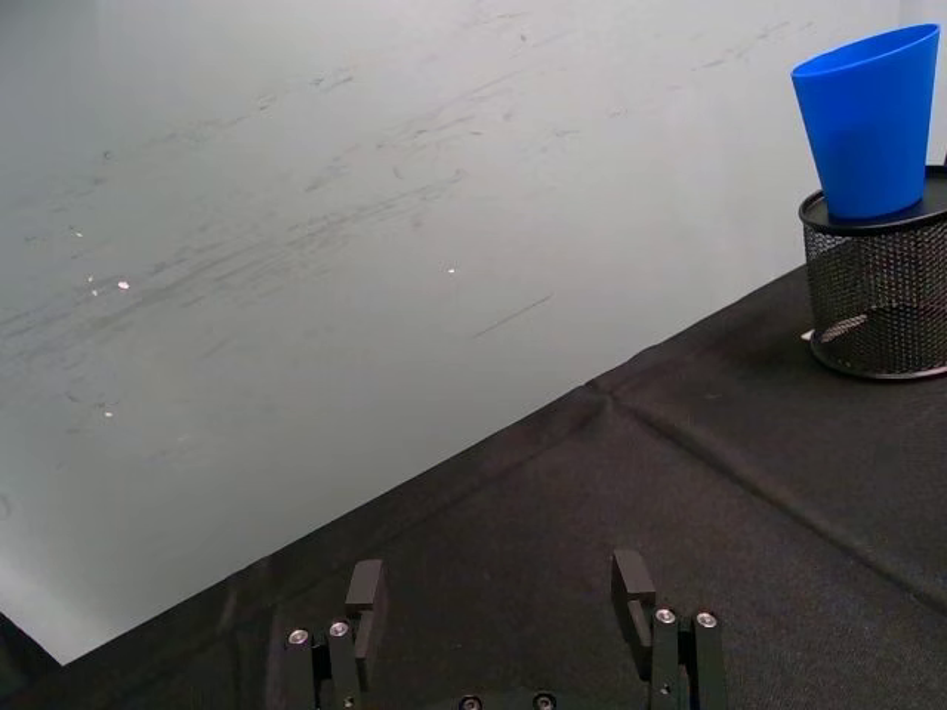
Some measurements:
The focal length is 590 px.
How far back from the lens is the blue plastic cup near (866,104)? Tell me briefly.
28.2 centimetres from the camera.
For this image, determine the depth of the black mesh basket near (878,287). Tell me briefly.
Its depth is about 31.7 centimetres.
